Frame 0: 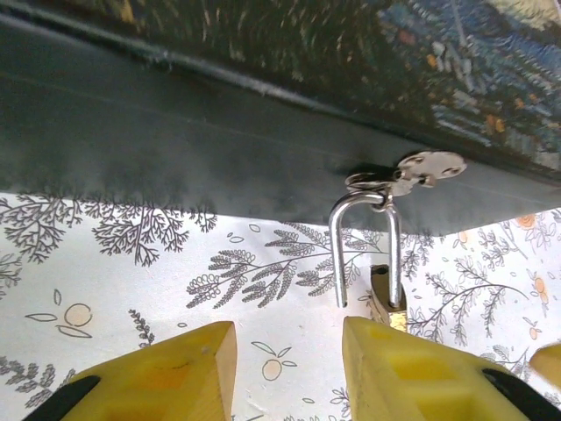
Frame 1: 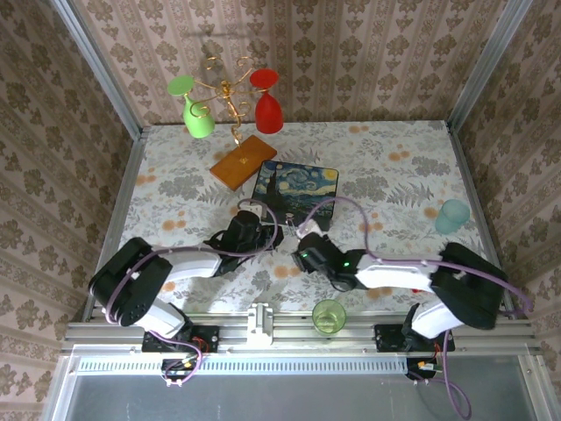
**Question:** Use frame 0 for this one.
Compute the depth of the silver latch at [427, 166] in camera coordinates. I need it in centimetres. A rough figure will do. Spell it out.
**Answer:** ten centimetres

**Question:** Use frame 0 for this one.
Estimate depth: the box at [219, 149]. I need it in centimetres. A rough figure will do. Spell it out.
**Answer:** nine centimetres

